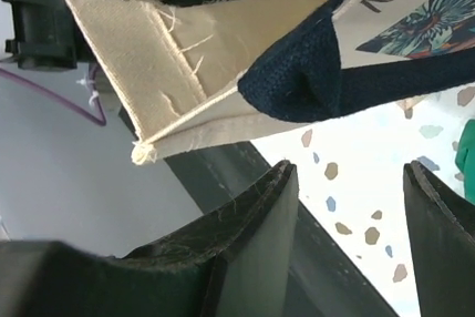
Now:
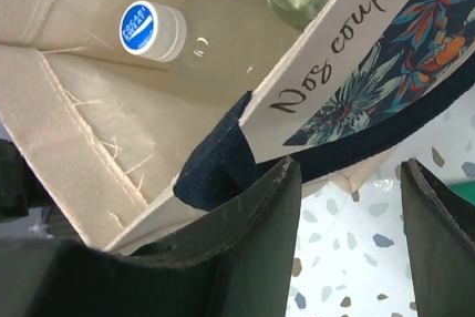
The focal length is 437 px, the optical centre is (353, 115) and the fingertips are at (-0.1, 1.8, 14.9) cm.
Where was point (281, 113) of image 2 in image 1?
[368, 11]
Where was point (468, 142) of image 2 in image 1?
out of view
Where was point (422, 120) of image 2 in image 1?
out of view
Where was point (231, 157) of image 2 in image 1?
[315, 58]
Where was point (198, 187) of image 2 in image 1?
[268, 87]
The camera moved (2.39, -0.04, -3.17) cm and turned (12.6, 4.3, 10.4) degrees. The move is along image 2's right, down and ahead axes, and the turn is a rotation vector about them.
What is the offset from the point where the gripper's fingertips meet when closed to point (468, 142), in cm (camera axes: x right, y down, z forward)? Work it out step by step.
Match in image 1: out of view, so can't triangulate
Depth by eye ~ 35.9 cm
Right of the camera = (x - centre x) * depth / focal length = (468 - 353) * 35.9 / 437 = 9.4 cm
Down from the camera = (y - centre y) * depth / focal length = (142 - 115) * 35.9 / 437 = 2.2 cm
Offset = (right, down, depth) - fingertips = (9.4, 2.2, 35.9) - (-0.1, 1.8, 14.9) = (9.5, 0.4, 21.0) cm
Would closing now pinch that exact spot? no
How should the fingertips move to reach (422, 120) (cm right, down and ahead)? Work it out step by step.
Match in image 1: out of view, so can't triangulate
Depth by eye ~ 22.0 cm
Right of the camera = (x - centre x) * depth / focal length = (422 - 353) * 22.0 / 437 = 3.5 cm
Down from the camera = (y - centre y) * depth / focal length = (120 - 115) * 22.0 / 437 = 0.3 cm
Offset = (right, down, depth) - fingertips = (3.5, 0.3, 22.0) - (-0.1, 1.8, 14.9) = (3.6, -1.5, 7.1) cm
Would closing now pinch that exact spot? no
